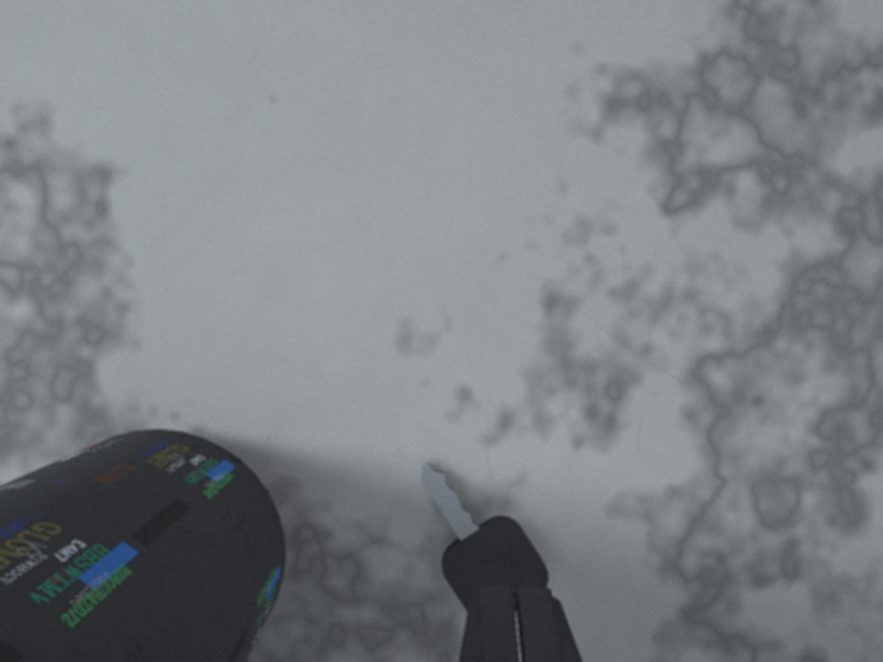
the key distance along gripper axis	4 cm
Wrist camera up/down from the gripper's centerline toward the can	Up
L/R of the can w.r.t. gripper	Left
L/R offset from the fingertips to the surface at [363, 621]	4 cm left
